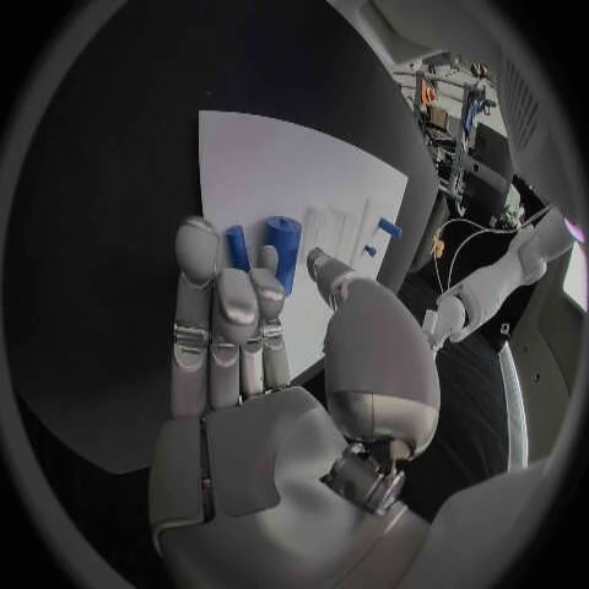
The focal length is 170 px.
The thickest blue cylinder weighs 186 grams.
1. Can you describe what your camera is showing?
My grey robotic hand is reaching over a white sheet on a dark surface, with blue and whitish cylindrical pieces lying on it and a cluttered room in the background.
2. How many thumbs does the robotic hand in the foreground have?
The hand has one thumb.
3. How far off is the spot at pixel (398,136) from whoever took this picture?
Somewhere near 7.9 in.
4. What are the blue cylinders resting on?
A white sheet
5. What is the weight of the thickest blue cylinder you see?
186 grams
